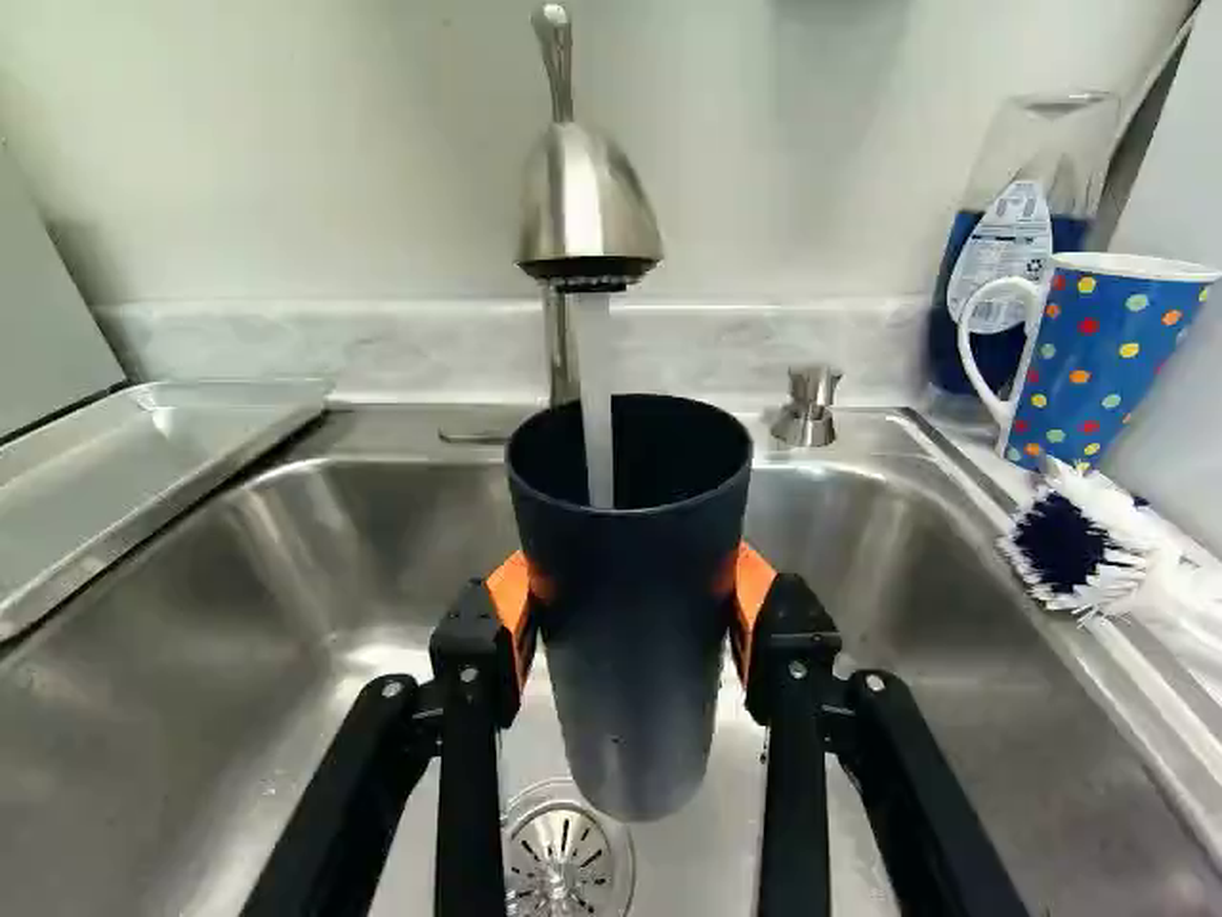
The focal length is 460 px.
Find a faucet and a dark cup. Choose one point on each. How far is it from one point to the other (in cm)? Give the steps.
Faucet: at (592, 239), depth ≈ 14.0 cm
Dark cup: at (634, 577), depth ≈ 11.5 cm
Difference in the image plane ≈ 10.0 cm
Depth difference = 14.0 − 11.5 = 2.5 cm
Total distance = √(difference in the image plane² + depth difference²) = √(10.0² + 2.5²) = 10.3 cm
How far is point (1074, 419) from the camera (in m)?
0.305
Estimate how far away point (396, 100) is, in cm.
37.2
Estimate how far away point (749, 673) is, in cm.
13.8
